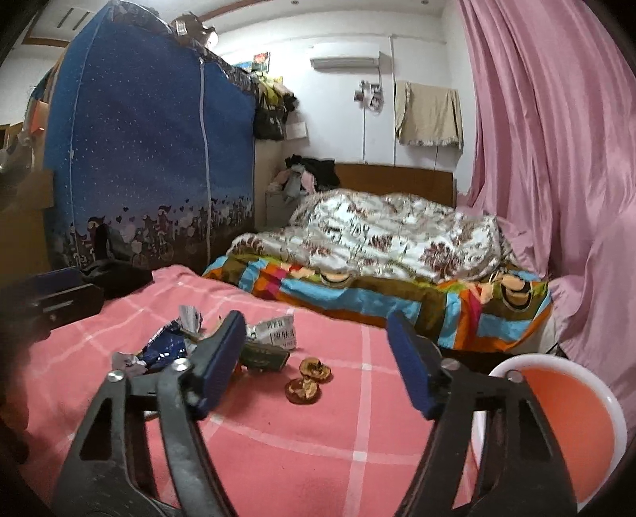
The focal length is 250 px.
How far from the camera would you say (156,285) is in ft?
1.182

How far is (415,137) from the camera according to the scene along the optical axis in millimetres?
2178

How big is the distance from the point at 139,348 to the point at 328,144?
267.1 centimetres

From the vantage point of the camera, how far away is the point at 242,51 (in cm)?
239.8

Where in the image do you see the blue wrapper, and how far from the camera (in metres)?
(167, 346), 0.210 metres

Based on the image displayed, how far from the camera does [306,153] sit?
258.5 centimetres

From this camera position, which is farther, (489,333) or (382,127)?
(382,127)

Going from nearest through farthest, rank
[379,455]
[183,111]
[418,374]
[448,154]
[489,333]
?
[418,374]
[379,455]
[489,333]
[183,111]
[448,154]

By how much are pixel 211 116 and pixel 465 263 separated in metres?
1.530

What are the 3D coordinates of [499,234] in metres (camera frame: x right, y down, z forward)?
(0.848, -0.081, 0.873)

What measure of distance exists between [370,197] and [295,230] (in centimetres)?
57.2

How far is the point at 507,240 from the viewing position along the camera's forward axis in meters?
0.851

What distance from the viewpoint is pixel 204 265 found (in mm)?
1318

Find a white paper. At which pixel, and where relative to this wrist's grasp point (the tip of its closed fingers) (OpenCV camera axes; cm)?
(280, 332), offset (-3.4, 4.4, 10.7)

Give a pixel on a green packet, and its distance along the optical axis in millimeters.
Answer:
[264,358], 191 millimeters

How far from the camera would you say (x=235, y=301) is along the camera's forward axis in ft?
1.150

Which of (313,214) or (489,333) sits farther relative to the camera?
(313,214)

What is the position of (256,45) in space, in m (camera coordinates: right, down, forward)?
(-0.765, -2.788, 2.340)

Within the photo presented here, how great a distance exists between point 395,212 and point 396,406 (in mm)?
1250

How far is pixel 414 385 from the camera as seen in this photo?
7.4 centimetres
